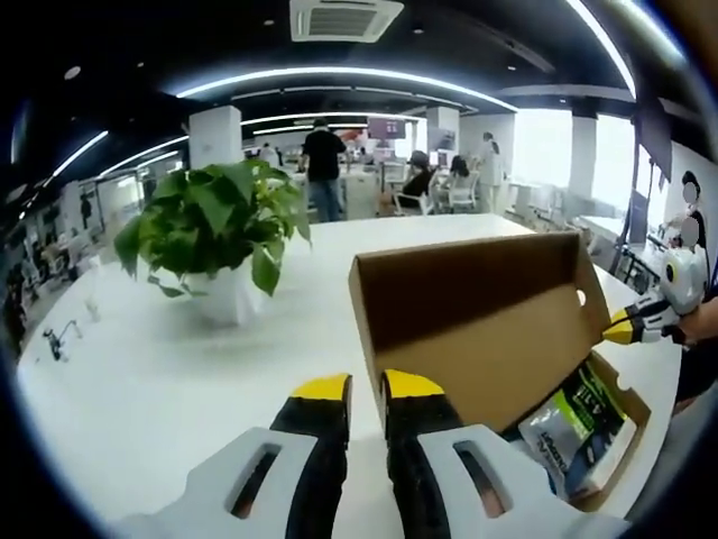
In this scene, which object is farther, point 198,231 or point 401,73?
point 401,73

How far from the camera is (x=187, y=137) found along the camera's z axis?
11.691ft

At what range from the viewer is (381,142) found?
3.206m

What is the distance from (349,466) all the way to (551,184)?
16.942ft

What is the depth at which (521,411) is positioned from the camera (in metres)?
0.151

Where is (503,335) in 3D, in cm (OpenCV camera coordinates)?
(11.7, 5.8, 17.6)

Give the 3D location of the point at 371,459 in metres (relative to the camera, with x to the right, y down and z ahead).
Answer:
(0.005, 0.208, 0.196)

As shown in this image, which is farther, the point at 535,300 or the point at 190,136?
the point at 190,136

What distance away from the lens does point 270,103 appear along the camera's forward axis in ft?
14.350

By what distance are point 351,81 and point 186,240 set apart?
521.5 centimetres

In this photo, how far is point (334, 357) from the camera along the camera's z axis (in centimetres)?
33.9

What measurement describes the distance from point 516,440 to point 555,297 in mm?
165

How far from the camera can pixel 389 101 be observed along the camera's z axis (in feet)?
16.573

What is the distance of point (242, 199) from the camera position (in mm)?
266

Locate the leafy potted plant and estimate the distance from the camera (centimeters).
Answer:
(214,224), 22.7 centimeters

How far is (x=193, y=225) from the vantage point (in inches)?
9.82

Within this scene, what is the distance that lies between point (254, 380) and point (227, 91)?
17.267 feet

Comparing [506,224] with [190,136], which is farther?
[190,136]

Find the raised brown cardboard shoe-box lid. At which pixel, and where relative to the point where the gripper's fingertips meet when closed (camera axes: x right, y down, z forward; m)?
(472,320), offset (0.087, -0.008, 0.050)
